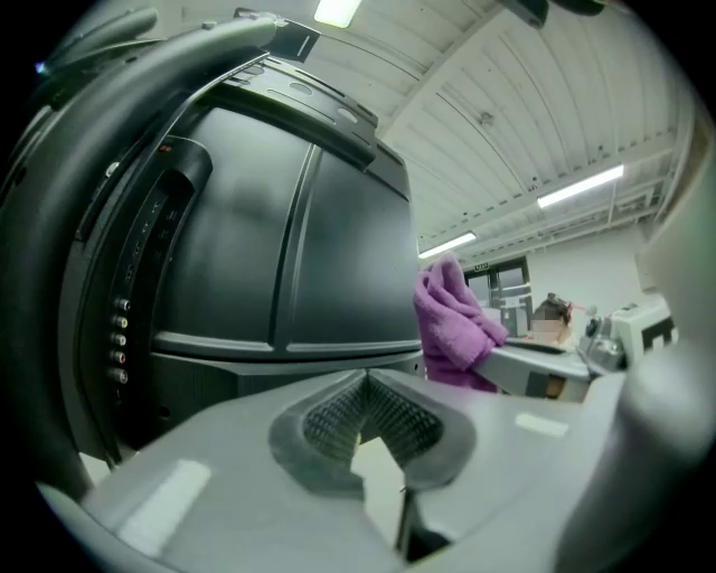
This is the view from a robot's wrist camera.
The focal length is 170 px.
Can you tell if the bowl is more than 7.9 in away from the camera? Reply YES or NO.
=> I don't see the bowl anywhere in the frame.
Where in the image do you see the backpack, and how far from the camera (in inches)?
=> The camera can't see the backpack from here.
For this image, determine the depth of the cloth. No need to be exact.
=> 5 in.
